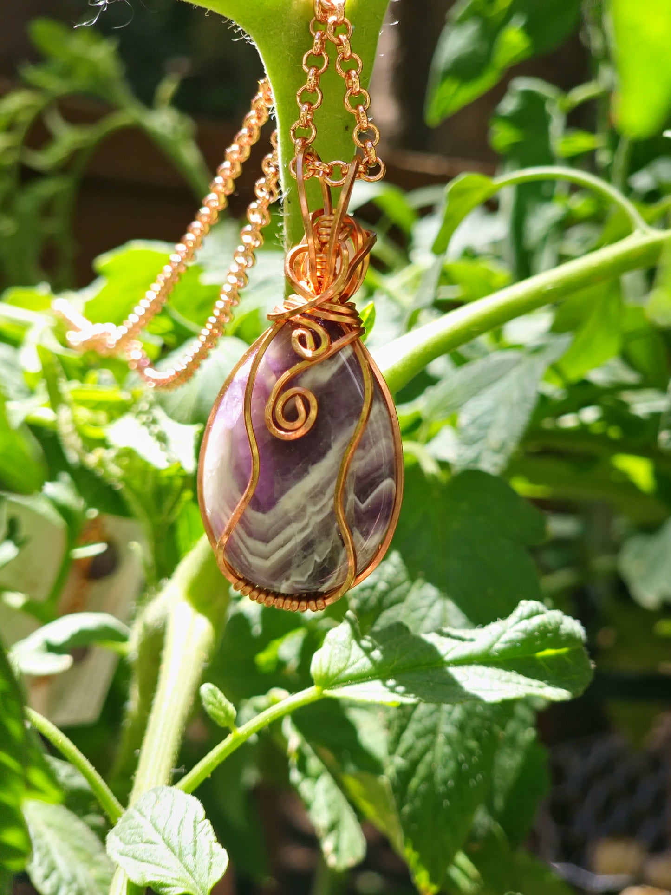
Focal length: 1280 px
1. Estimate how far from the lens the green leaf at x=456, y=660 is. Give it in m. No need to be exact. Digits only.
0.15
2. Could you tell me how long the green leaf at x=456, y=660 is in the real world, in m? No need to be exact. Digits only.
0.03
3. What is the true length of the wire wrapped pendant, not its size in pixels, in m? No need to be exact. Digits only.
0.06
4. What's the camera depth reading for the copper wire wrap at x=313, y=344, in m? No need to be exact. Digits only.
0.16
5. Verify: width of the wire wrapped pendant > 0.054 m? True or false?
false
